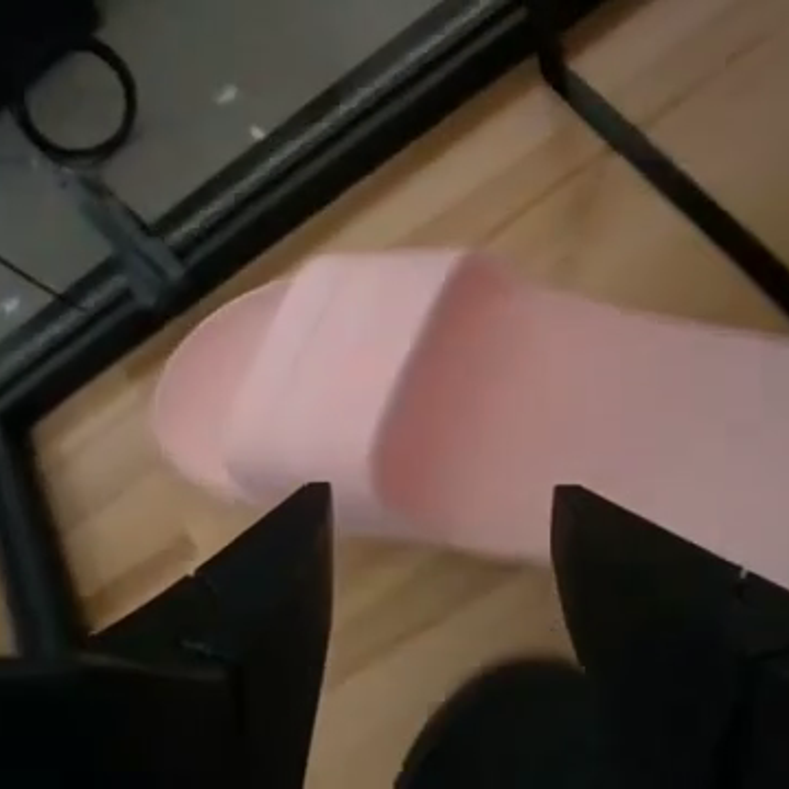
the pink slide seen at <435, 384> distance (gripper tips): 5 in
